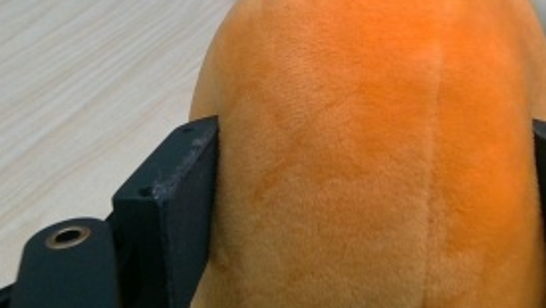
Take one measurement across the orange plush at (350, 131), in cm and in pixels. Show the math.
Real span: about 5.9 cm
Opposite edges: (219, 131), (531, 131)
Span in the image = 531 - 219 = 312 px
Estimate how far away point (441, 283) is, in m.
0.062
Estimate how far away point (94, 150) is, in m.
0.195
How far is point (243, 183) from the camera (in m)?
0.076
